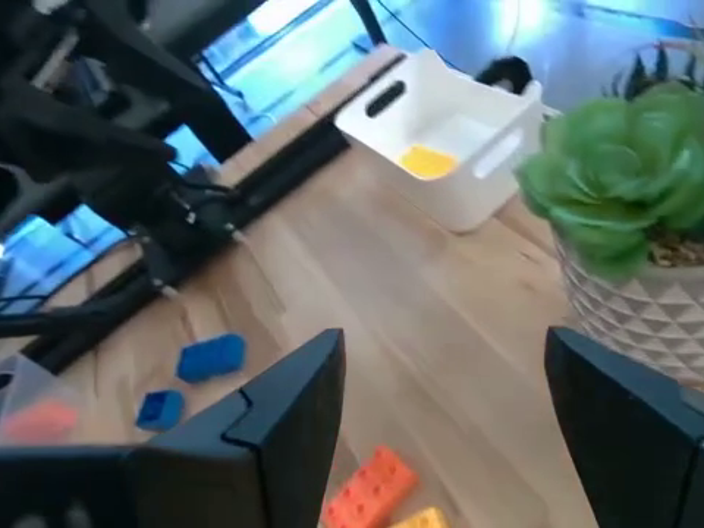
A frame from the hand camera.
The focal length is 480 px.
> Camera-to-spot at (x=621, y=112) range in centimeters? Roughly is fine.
around 22 centimetres
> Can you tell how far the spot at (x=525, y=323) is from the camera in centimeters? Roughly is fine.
around 36 centimetres
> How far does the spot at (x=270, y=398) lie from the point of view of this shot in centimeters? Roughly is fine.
around 7 centimetres
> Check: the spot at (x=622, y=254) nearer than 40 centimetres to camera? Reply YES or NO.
YES
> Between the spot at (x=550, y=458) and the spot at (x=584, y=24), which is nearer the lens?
the spot at (x=550, y=458)
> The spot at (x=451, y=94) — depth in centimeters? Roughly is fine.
around 55 centimetres
